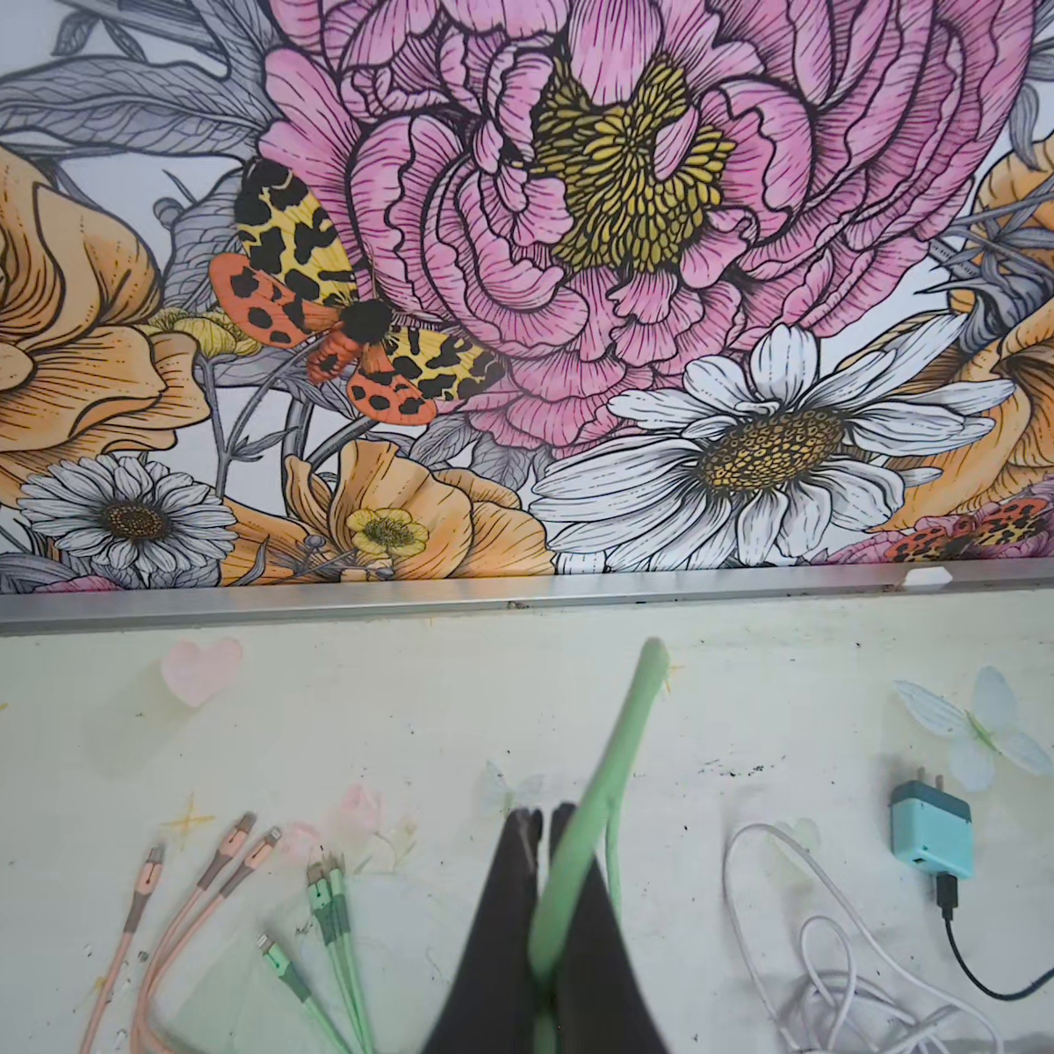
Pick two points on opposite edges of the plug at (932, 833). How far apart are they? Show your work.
Actual size ≈ 5.4 cm
Endpoints: (911, 864), (957, 797)
Size in pixels = √((957 − 911)² + (864 − 797)²) = 81 px
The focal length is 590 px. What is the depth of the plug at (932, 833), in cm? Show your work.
Distance = focal length × actual size / size in pixels = 590 × 5.4 / 81 = 39.3 cm
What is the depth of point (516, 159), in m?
0.27
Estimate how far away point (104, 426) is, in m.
0.35
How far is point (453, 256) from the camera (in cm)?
29.8
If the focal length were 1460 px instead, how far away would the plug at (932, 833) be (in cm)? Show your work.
Distance = focal length × actual size / size in pixels = 1460 × 5.4 / 81 = 97.3 cm
